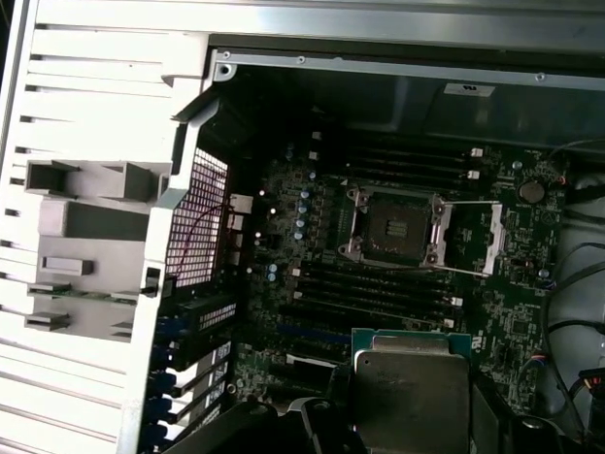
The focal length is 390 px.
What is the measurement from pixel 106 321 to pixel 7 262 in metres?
0.162

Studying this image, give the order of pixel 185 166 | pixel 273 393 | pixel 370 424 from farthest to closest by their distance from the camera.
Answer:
pixel 273 393
pixel 185 166
pixel 370 424

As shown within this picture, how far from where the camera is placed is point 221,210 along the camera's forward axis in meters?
0.360

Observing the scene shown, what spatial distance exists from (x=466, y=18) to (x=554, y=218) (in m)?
0.208

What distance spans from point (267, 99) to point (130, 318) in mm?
280

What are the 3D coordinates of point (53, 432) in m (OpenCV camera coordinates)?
(-0.286, 0.237, 0.432)

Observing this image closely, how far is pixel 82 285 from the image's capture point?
0.435 metres

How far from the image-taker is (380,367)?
0.147 meters

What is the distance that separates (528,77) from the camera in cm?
21.5

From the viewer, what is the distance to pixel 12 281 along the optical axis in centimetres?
46.2

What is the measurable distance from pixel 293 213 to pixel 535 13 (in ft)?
0.972

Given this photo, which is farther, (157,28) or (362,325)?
(157,28)

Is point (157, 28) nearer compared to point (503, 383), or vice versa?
point (503, 383)

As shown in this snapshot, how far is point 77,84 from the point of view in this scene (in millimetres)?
454

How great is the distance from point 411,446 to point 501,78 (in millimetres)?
196

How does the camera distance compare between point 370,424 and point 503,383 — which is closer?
point 370,424

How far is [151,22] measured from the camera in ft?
1.442

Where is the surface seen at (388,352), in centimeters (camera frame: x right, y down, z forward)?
(3.3, 4.9, 14.8)

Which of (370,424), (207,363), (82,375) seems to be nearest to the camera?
(370,424)

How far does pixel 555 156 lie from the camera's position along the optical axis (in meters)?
0.338

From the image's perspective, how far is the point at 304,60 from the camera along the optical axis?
241 mm

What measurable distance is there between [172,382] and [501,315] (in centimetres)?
28.2

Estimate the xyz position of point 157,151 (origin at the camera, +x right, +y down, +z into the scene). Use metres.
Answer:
(-0.162, -0.084, 0.429)
